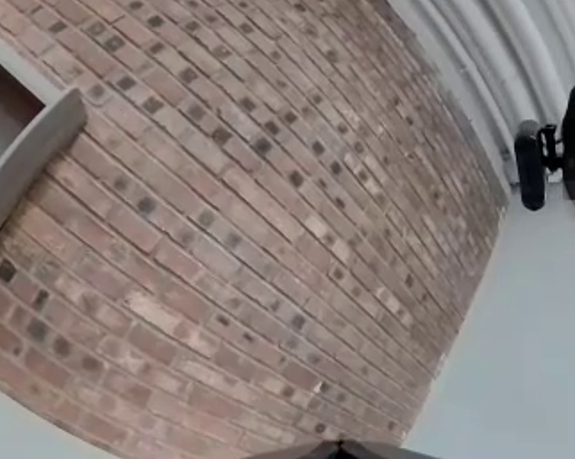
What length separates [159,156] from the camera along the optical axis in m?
0.60

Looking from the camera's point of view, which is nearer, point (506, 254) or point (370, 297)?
point (370, 297)

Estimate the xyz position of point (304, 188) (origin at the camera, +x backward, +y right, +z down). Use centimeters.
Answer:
(-73.4, 4.3, -10.9)

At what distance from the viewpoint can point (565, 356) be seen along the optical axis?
0.55 metres

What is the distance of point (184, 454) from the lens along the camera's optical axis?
493 mm

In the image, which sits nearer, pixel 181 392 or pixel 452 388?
pixel 181 392

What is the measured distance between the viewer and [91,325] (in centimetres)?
49.0

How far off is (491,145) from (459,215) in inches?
22.12

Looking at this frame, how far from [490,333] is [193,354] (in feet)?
3.54

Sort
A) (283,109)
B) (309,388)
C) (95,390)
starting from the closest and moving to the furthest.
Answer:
(95,390) → (309,388) → (283,109)

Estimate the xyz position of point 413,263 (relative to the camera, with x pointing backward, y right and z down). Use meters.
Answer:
(-0.871, 0.434, 0.102)

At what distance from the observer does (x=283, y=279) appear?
67.2 cm

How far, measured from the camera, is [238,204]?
65.8 centimetres

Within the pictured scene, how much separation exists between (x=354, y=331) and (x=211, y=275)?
17.13 inches

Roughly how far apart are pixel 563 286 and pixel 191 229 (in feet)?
4.28

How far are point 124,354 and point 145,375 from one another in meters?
0.07

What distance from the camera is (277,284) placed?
2.180 feet

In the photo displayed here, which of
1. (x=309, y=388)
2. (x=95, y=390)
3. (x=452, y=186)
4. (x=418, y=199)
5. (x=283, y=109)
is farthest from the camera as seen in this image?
(x=452, y=186)

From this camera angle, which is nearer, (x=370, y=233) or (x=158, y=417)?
(x=158, y=417)

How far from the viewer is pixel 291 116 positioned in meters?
0.75

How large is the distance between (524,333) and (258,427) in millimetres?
1016

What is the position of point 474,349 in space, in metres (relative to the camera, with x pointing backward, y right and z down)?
(-0.842, 0.749, 0.446)

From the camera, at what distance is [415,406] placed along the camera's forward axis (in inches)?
31.52
